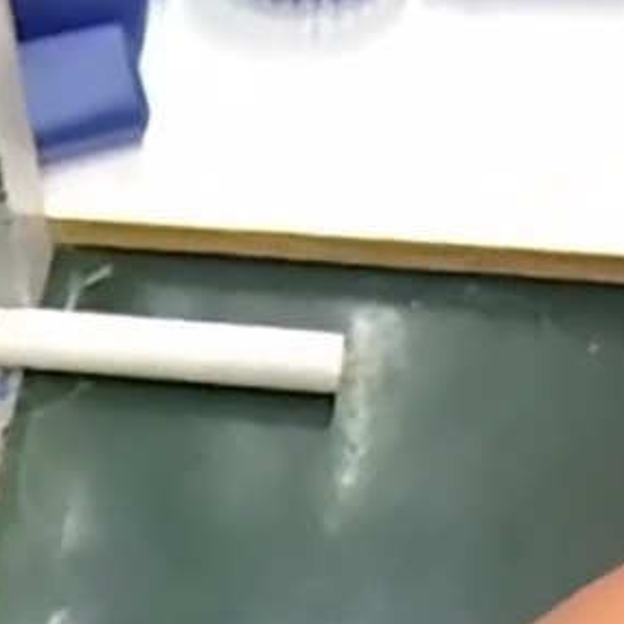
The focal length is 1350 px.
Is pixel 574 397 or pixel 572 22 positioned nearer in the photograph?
pixel 574 397

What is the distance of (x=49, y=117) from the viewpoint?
490mm

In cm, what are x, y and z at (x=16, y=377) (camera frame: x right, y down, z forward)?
(-10.4, 2.3, 47.0)

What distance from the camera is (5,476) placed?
17.44 inches

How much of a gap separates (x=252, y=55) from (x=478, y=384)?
16.7cm

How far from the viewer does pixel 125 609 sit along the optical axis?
417mm

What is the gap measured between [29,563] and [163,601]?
0.143 feet

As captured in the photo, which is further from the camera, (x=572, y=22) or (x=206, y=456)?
(x=572, y=22)

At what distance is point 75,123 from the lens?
49.1 centimetres

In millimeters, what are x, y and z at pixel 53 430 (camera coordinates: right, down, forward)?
(-87, 40, 453)

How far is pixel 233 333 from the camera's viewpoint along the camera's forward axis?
464 millimetres

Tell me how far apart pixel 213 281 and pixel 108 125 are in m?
0.070

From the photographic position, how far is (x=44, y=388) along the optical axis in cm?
46.6

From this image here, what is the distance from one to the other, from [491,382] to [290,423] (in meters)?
0.073

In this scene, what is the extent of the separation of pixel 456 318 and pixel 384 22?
13.5 centimetres

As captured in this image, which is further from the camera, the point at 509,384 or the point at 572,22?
the point at 572,22

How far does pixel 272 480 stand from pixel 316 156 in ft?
0.500

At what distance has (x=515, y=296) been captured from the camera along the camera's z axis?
49.8 cm

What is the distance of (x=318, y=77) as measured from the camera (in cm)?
53.8

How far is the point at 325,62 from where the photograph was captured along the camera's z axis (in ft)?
1.762

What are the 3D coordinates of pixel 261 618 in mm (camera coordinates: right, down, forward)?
(-16, 95, 427)
